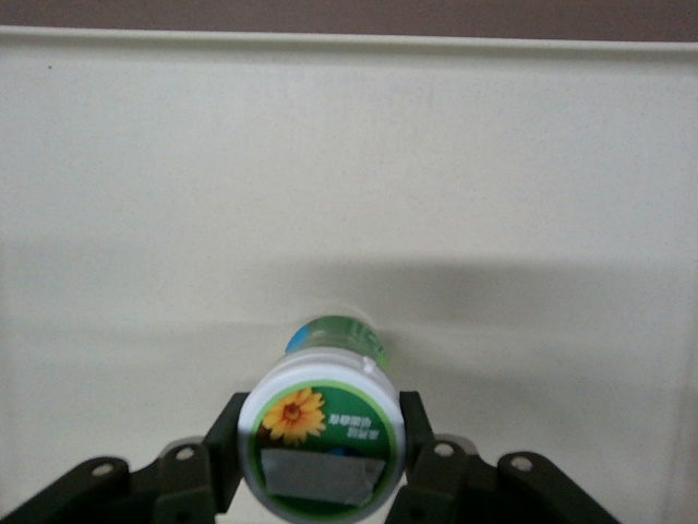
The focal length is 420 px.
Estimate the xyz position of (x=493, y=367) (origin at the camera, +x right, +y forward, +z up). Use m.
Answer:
(0.071, 0.213, -0.053)

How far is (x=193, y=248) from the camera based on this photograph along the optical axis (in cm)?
20.9

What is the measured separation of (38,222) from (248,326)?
118 millimetres

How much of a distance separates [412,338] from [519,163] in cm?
9.9

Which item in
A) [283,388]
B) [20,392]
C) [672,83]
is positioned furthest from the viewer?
[20,392]

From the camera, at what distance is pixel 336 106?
196 millimetres

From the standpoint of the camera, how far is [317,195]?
20.2 cm

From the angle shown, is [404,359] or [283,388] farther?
[404,359]

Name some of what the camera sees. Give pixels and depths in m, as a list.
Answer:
- green gum (321, 443): 0.126 m

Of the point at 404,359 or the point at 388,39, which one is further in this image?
the point at 404,359

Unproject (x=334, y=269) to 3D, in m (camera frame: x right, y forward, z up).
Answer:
(-0.010, 0.208, -0.003)

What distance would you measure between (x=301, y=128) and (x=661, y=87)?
0.541 feet

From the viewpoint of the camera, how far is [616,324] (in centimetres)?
20.7

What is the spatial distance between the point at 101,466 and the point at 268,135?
149 mm

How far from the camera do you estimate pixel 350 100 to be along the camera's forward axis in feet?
0.640

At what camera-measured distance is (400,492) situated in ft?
0.271

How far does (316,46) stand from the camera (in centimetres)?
19.2

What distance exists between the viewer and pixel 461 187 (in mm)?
199
